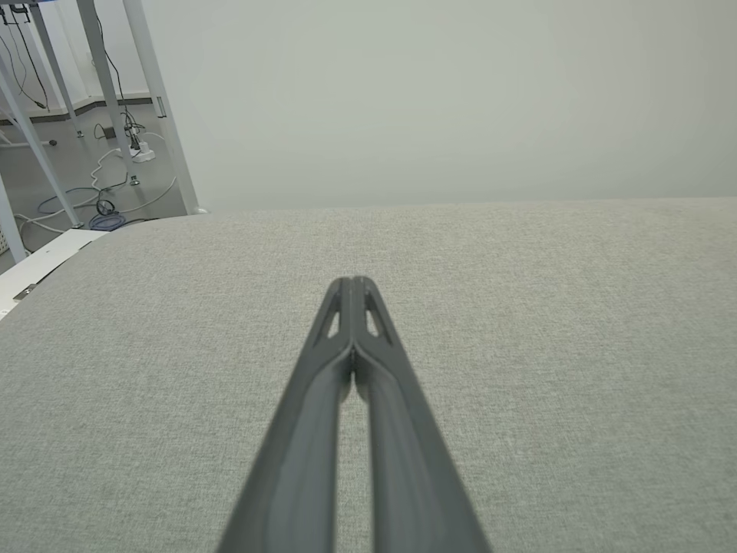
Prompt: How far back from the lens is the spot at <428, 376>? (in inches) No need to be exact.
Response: 10 in

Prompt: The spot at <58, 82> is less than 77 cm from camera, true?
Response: no

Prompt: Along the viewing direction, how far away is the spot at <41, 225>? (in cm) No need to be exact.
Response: 122 cm

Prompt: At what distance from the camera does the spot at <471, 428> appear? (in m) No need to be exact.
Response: 0.23 m

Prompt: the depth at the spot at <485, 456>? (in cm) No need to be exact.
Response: 22 cm

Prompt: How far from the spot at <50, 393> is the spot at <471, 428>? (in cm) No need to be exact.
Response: 29 cm

